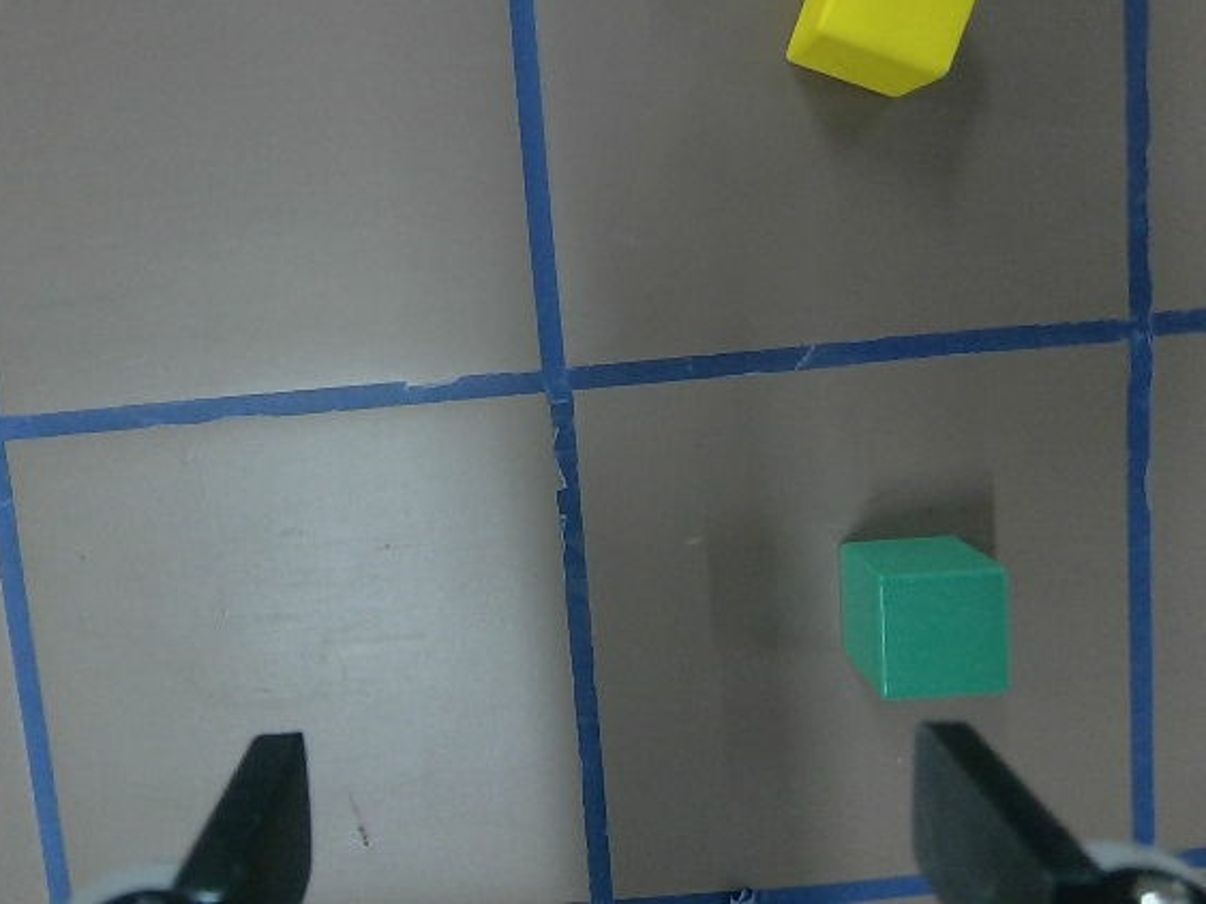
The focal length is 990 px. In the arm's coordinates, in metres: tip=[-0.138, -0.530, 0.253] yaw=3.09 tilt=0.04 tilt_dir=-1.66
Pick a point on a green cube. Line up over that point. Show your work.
Green cube: pixel (926, 615)
Where the gripper would land: (560, 485)
Gap right in the image ≈ 0.134 m
Gap up in the image ≈ -0.044 m
Image right, in the arm's axes = (cos(yaw), sin(yaw)) = (cos(3.09), sin(3.09)) = (-0.999, 0.052)
Image up, in the arm's axes = (-sin(yaw), cos(yaw)) = (-0.052, -0.999)
Move = gap right · image right + gap up · image up = 0.134 · (-0.999, 0.052) + (-0.044) · (-0.052, -0.999) = (-0.132, 0.051) m
New position = tip + move = (-0.138, -0.530) + (-0.132, 0.051) = (-0.270, -0.479) m
Length of the move = √((-0.132)² + 0.051²) = 0.142 m
Lined up before the move (within 0.02 m)? 0.142 ≥ 0.02, so no
